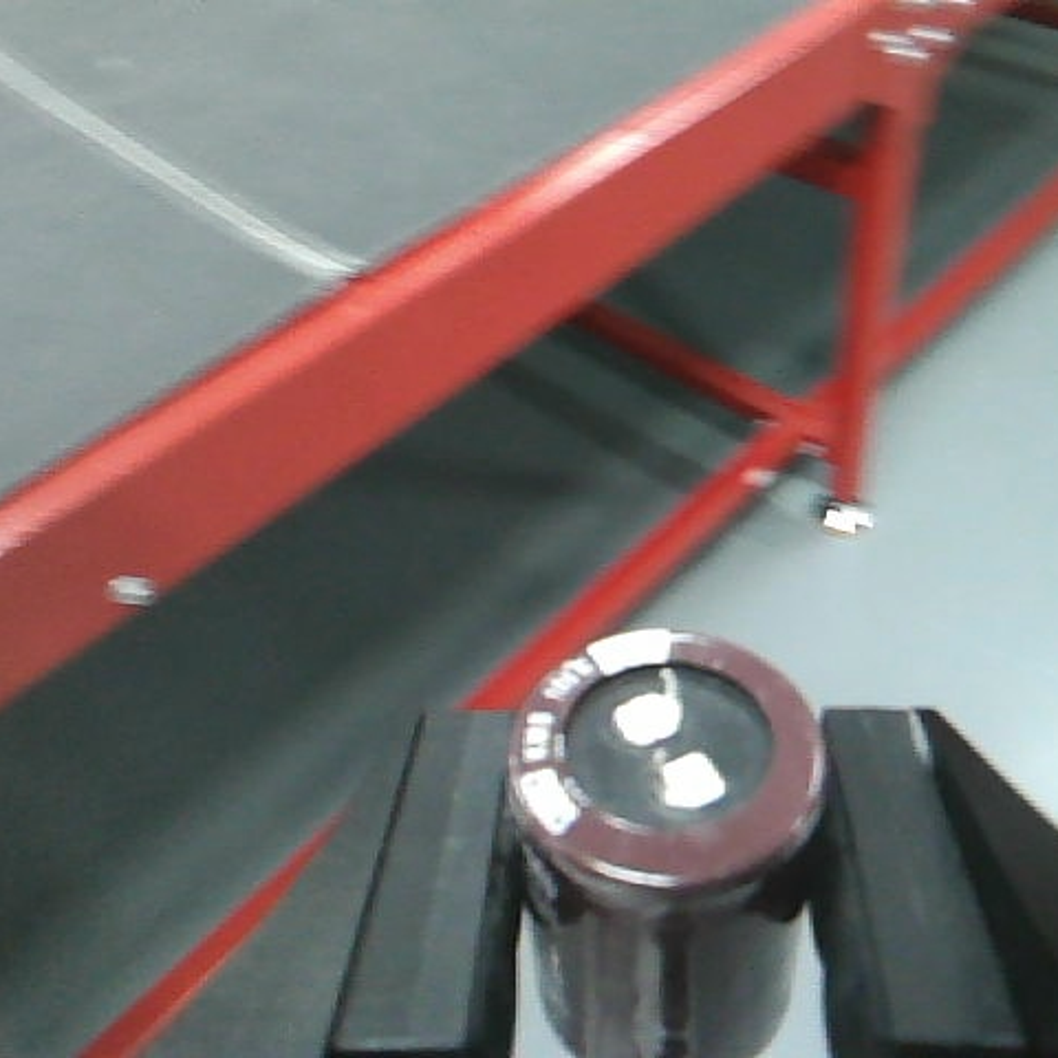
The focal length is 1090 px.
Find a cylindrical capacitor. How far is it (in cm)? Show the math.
Position in the image: (668, 750)
Endpoints: (525, 844), (803, 844)
Size in pixels = 803 - 525 = 278 px
Actual size ~ 2.6 cm
Depth = focal length * actual size / size in pixels = 1090 * 2.6 / 278 = 10.2 cm
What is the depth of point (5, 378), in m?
0.69
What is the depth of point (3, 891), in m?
1.24
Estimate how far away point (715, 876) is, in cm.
9.9
